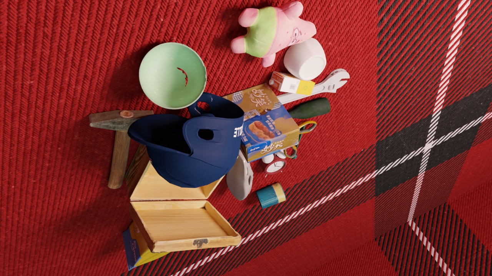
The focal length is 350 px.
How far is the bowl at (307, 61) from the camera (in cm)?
97.9
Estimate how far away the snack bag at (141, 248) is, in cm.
127.1
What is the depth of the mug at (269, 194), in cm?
148.0
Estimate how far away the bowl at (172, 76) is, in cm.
82.6
